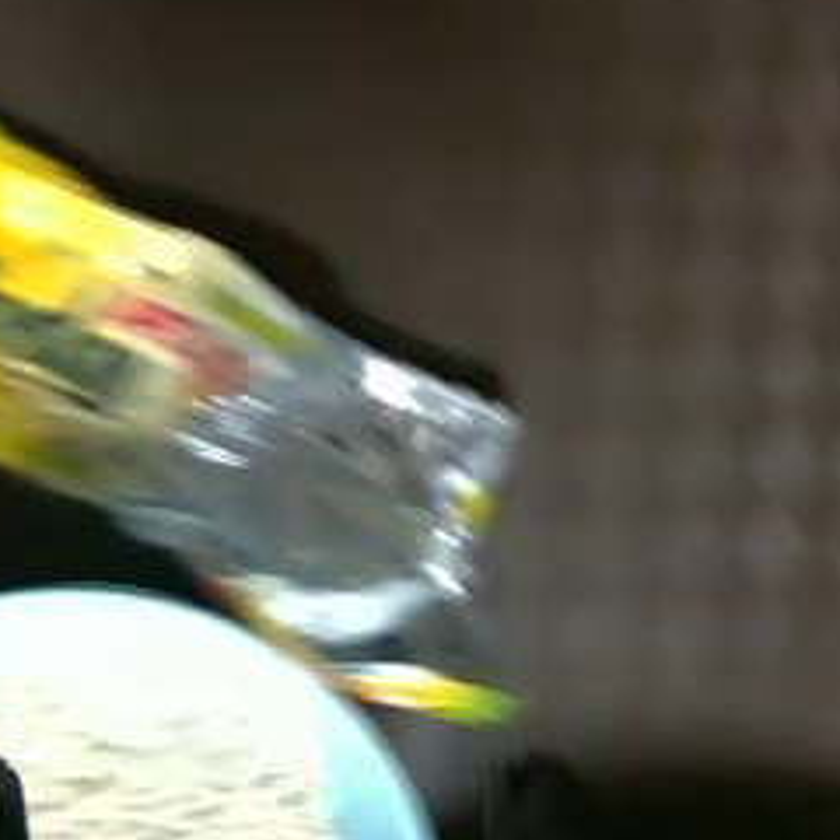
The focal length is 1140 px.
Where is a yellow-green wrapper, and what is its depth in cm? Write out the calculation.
Position in the image: (148, 411)
Edge pixels: (99, 504), (236, 252)
Size in the image = √((236 − 99)² + (504 − 252)²) = 287 px
Physical size ≈ 5.3 cm
Distance = focal length × physical size / size in the image = 1140 × 5.3 / 287 = 21.1 cm
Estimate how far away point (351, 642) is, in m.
0.224
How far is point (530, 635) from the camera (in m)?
0.227
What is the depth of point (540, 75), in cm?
21.5
